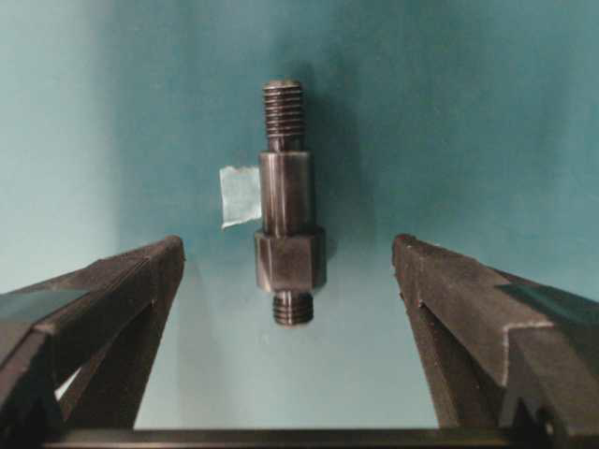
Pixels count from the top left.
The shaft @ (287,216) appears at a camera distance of 15.4 centimeters.
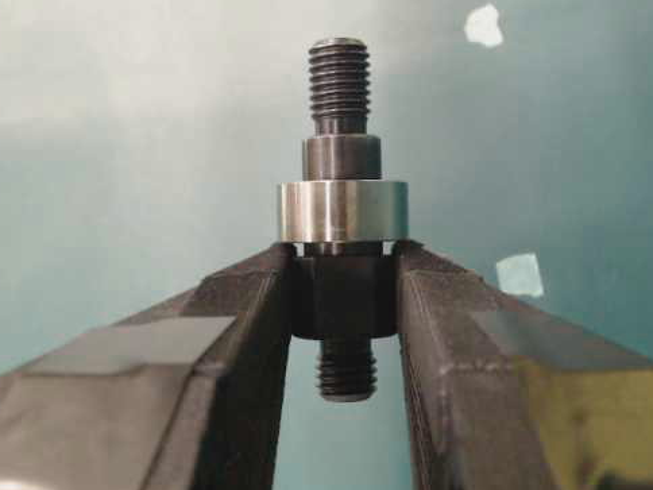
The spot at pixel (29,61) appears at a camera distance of 31.9 centimeters.
